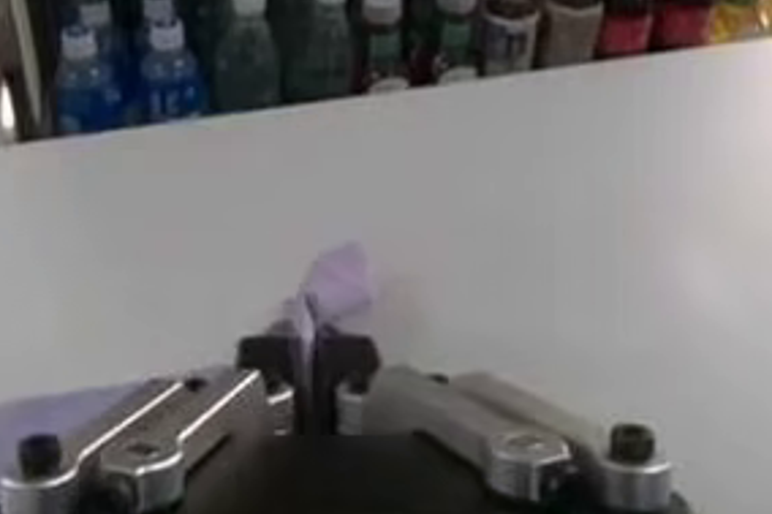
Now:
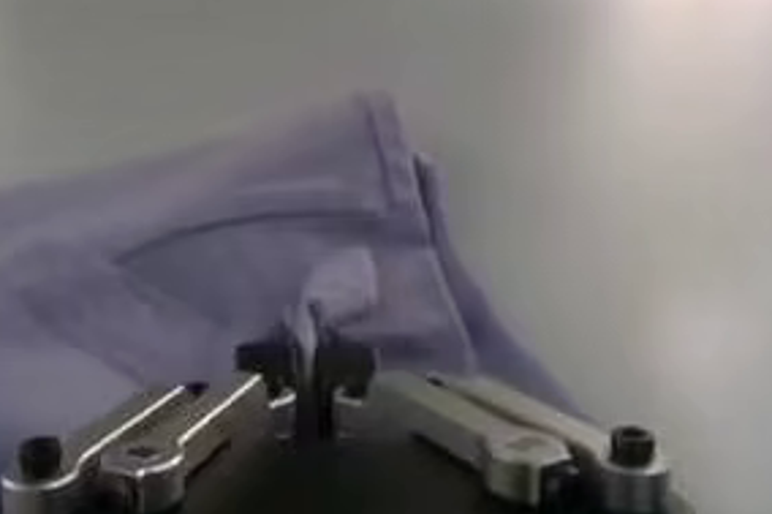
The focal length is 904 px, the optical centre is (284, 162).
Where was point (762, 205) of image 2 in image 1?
out of view
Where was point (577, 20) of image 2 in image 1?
out of view
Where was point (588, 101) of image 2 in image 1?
out of view
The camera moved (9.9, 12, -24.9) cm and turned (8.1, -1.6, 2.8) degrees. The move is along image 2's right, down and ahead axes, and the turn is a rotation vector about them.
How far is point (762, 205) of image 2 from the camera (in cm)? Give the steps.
Match in image 1: out of view, so can't triangulate
Estimated depth ≈ 29.0 cm
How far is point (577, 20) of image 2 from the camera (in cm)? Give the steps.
Match in image 1: out of view, so can't triangulate
Estimated depth ≈ 40.9 cm
